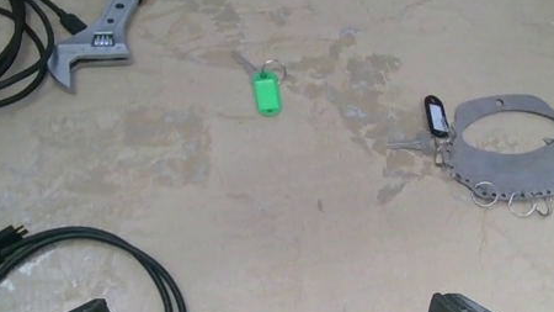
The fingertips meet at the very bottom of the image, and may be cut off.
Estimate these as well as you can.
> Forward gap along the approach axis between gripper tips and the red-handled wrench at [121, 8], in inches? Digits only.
15.6
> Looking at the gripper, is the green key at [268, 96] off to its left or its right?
left
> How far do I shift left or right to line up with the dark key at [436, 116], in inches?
right by 5.3
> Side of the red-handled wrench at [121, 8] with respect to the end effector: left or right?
left
